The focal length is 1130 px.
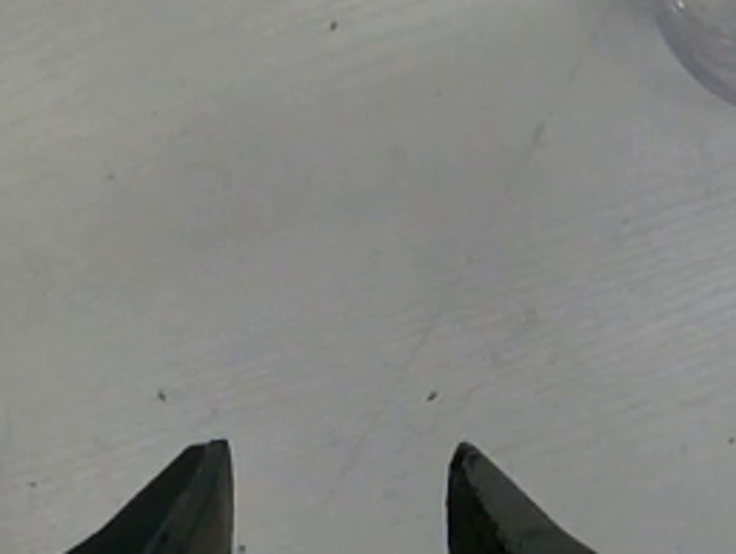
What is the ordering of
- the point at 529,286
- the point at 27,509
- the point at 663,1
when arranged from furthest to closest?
the point at 27,509 → the point at 529,286 → the point at 663,1

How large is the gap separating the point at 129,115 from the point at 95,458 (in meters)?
0.097

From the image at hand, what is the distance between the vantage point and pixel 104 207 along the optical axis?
0.296 m

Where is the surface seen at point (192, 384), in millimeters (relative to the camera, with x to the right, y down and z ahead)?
(-48, 29, 305)

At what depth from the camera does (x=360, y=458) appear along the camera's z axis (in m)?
0.306

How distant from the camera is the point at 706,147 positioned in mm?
279

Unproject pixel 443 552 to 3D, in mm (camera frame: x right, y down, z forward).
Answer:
(21, 76, 310)

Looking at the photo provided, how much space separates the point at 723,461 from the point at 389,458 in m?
0.088

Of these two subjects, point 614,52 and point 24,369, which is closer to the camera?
point 614,52

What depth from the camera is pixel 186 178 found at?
292 millimetres

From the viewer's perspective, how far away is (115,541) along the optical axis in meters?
0.107

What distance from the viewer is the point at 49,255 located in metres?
0.300

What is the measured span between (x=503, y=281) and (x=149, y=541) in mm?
195

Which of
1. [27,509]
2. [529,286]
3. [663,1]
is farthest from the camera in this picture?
[27,509]

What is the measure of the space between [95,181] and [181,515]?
19.4 cm

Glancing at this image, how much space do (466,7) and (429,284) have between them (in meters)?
0.070

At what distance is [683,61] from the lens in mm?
269

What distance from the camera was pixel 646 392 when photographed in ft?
0.966

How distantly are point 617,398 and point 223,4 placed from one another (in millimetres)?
143

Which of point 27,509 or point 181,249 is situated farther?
point 27,509

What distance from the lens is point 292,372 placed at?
302mm

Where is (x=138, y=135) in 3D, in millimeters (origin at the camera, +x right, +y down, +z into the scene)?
(-60, -37, 291)
